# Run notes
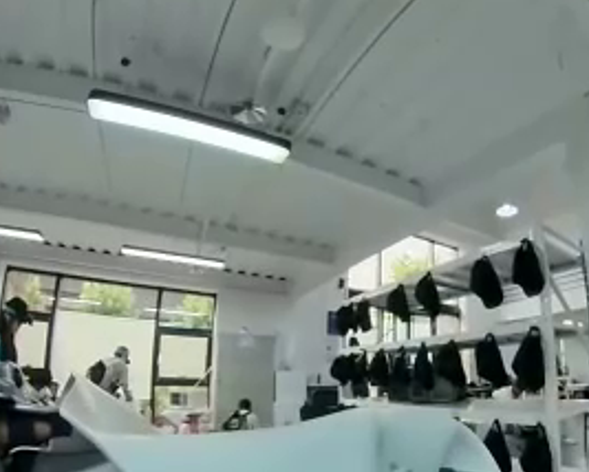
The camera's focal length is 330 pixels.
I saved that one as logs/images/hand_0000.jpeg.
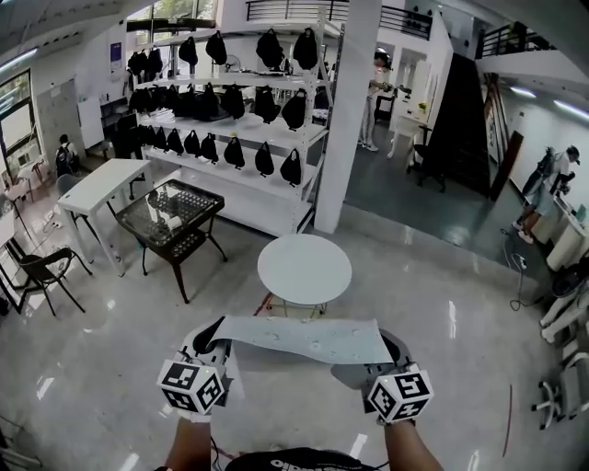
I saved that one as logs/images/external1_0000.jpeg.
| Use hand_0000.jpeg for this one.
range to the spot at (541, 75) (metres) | 1.53 |
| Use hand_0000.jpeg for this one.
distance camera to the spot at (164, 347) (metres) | 5.33 |
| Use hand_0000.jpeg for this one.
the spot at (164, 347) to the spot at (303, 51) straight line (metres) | 4.84 |
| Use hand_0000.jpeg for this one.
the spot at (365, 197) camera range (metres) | 3.19 |
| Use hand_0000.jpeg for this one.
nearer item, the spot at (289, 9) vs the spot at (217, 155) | spot at (289, 9) |
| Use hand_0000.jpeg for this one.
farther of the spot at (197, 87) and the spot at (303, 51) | spot at (197, 87) |
